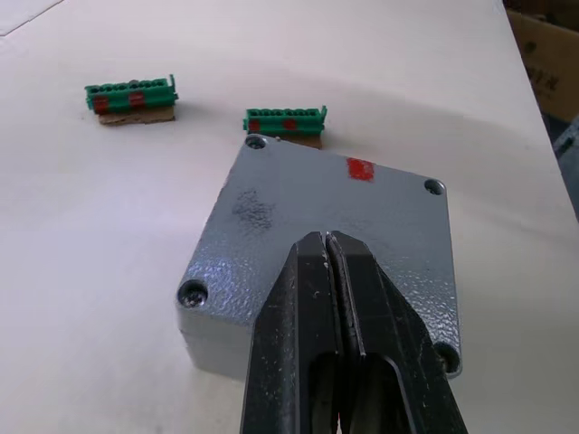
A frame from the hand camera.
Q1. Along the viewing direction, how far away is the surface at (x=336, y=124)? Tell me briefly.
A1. The camera is 23.7 cm from the surface at (x=336, y=124).

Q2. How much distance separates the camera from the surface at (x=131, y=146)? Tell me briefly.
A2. Approximately 19.9 cm.

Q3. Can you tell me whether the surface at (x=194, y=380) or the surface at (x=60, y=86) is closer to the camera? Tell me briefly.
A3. That's the surface at (x=194, y=380).

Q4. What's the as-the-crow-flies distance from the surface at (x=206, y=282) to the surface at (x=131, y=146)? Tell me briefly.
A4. ~13.1 cm

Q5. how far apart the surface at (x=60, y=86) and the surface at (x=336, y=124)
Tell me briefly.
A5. My estimate is 17.5 cm.

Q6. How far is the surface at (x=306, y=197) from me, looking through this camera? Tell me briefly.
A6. Estimated at 11.9 cm.

